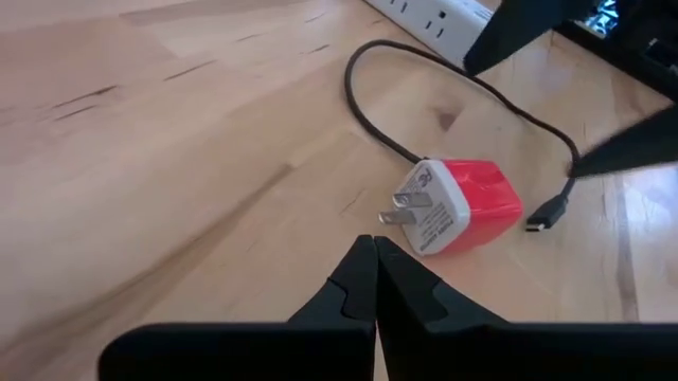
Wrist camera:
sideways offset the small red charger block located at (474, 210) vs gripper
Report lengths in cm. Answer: 3.9 cm right
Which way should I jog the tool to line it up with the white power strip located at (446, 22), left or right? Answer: right
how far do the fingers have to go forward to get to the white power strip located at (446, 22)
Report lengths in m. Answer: approximately 0.222 m
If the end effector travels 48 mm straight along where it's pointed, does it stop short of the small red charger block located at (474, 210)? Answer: no
